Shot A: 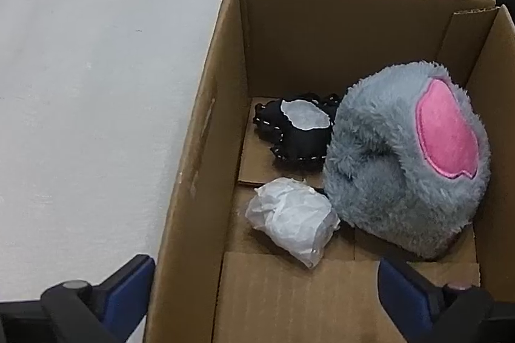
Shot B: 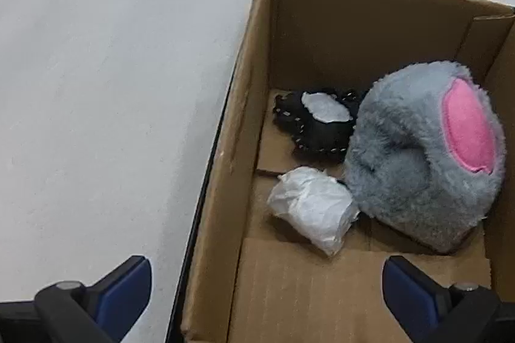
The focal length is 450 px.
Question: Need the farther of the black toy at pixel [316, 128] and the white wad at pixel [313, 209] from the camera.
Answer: the black toy

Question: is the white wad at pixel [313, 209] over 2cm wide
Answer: yes

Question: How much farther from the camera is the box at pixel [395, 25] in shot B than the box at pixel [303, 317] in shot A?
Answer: 3.1cm

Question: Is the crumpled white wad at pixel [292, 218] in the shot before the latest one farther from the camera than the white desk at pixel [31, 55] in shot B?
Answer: no

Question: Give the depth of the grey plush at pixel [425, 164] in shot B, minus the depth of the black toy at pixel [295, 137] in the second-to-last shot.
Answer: -4.7cm

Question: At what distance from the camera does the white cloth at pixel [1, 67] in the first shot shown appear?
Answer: approx. 34.3cm

